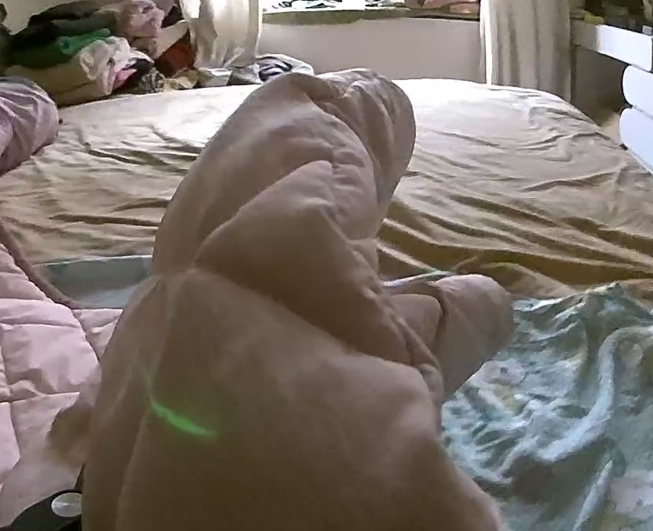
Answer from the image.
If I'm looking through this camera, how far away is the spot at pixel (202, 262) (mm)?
82 millimeters
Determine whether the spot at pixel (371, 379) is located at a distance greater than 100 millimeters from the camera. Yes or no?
no
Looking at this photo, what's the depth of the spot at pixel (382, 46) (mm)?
2439 millimeters
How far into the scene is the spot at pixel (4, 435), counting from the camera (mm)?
162 millimeters
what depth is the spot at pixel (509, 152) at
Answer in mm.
851 millimeters
